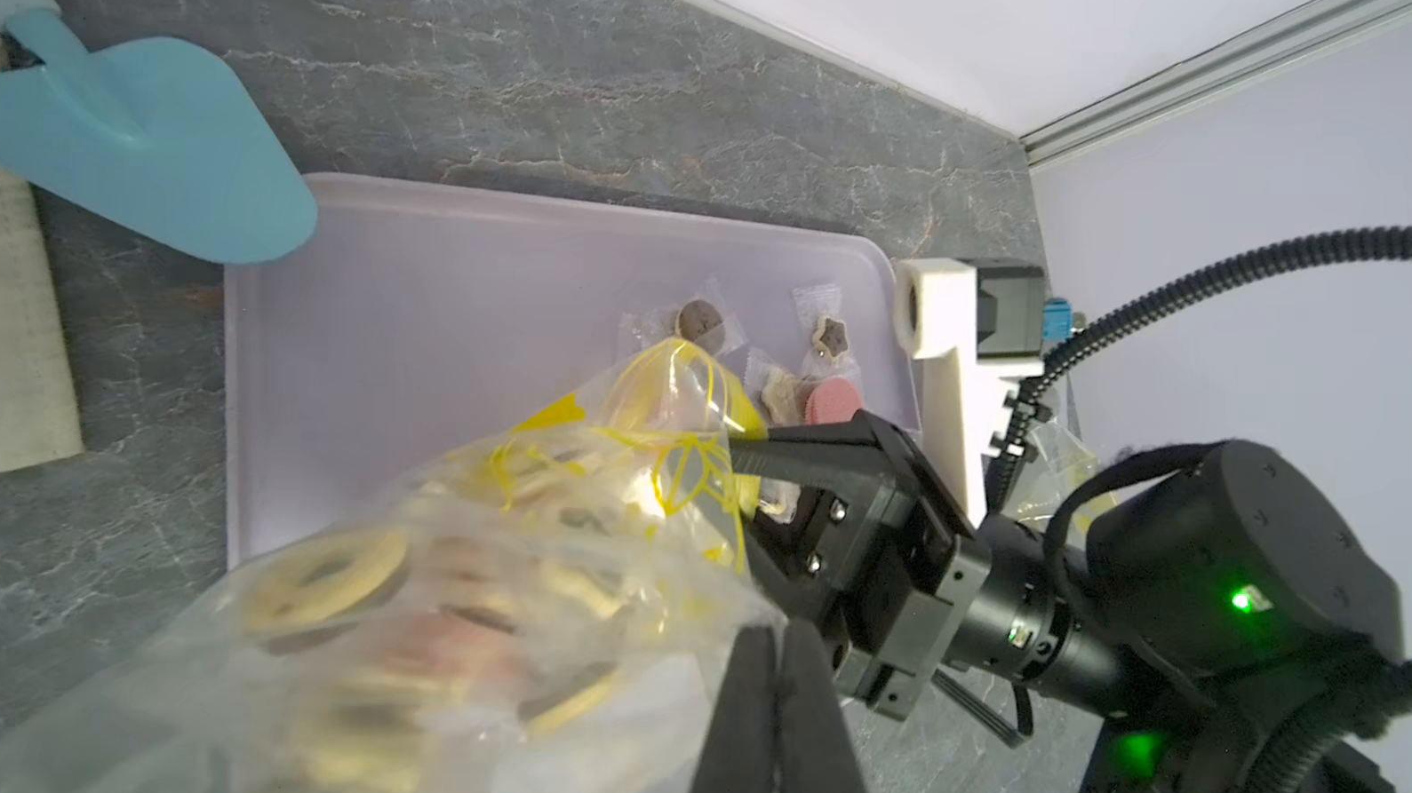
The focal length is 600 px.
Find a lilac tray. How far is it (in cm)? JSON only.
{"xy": [449, 301], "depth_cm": 25.9}
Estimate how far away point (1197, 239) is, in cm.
61.1
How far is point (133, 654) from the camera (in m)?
0.184
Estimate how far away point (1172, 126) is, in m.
0.628
